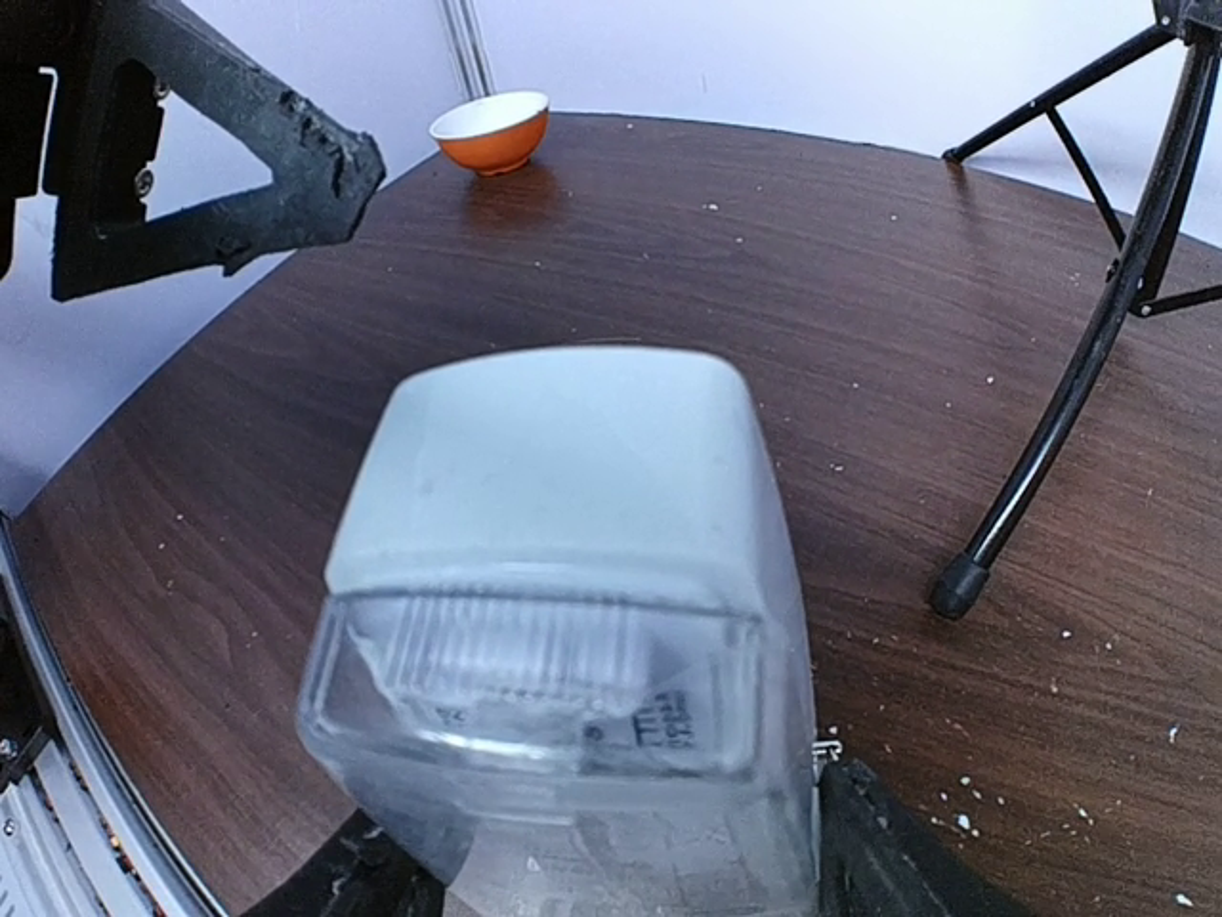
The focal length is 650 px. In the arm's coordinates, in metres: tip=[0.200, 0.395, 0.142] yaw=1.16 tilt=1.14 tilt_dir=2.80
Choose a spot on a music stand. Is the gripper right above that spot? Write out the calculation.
Music stand: pixel (1159, 205)
Spot straight below the gripper: (630, 801)
Gap right in the image ≈ 0.227 m
Gap up in the image ≈ 0.183 m
Image right, in the arm's axes = (cos(yaw), sin(yaw)) = (cos(1.16), sin(1.16)) = (0.399, 0.917)
Image up, in the arm's axes = (-sin(yaw), cos(yaw)) = (-0.917, 0.399)
Move = gap right × image right + gap up × image up = 0.227 × (0.399, 0.917) + 0.183 × (-0.917, 0.399) = (-0.077, 0.281) m
New position = tip + move = (0.200, 0.395) + (-0.077, 0.281) = (0.123, 0.676) m
Distance to move = √((-0.077)² + 0.281²) = 0.291 m
Lined up (within 0.02 m)? 0.291 ≥ 0.02, so no
